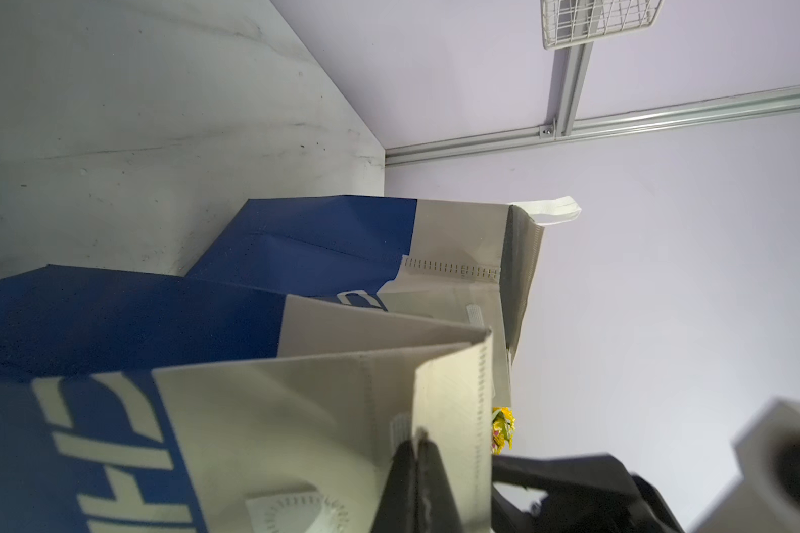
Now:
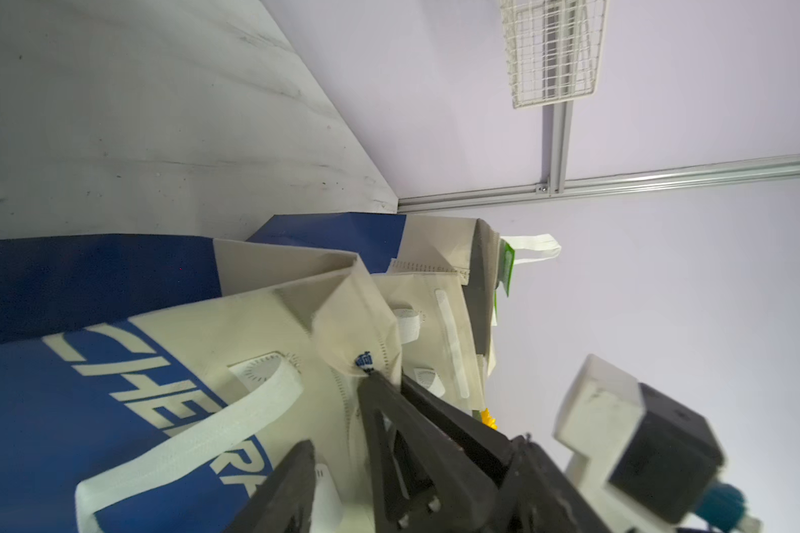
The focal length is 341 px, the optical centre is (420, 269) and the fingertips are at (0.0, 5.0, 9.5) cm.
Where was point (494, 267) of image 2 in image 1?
[529, 260]
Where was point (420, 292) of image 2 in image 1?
[448, 306]
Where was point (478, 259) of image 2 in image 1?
[509, 252]
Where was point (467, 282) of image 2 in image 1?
[498, 282]
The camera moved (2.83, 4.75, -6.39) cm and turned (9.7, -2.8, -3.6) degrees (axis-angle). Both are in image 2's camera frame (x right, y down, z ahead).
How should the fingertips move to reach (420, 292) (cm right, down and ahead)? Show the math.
Same point in image 1: (448, 306)
Lens distortion: small
With the camera's turn undone = (448, 306) rotated by (-9.7, 2.8, 3.6) degrees = (462, 369)
Shift in y = 369 - 292 = 77 px
Pixels from centre = 369 - 269 = 100 px
Depth = (focal length * move down - pixels from centre * move ahead) / shift = (341 * 4.75 - 100 * (-6.39)) / 77 = (1619.75 - (-639)) / 77 = 2258.75 / 77 = 29.3 cm
Right of the camera: about 0.0 cm
Down from the camera: about 1.8 cm
Offset = (right, down, depth) - fingertips = (0.0, 1.8, 29.3) - (0.0, 5.0, 9.5) = (0.0, -3.2, 19.8) cm
Between the fingers? no
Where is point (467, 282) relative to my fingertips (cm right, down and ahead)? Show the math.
Same point in image 1: (498, 282)
Lens distortion: small
With the camera's turn undone = (498, 282) rotated by (-9.7, 2.8, 3.6) degrees = (515, 347)
Shift in y = 347 - 282 = 65 px
Pixels from centre = 347 - 269 = 78 px
Depth = (focal length * move down - pixels from centre * move ahead) / shift = (341 * 4.75 - 78 * (-6.39)) / 65 = (1619.75 - (-498.42)) / 65 = 2118.17 / 65 = 32.6 cm
Right of the camera = (x - centre x) * depth / focal length = (467 - 420) * 32.6 / 341 = 4.5 cm
Down from the camera = (y - centre y) * depth / focal length = (282 - 269) * 32.6 / 341 = 1.2 cm
Offset = (right, down, depth) - fingertips = (4.5, 1.2, 32.6) - (0.0, 5.0, 9.5) = (4.5, -3.8, 23.1) cm
Between the fingers? no
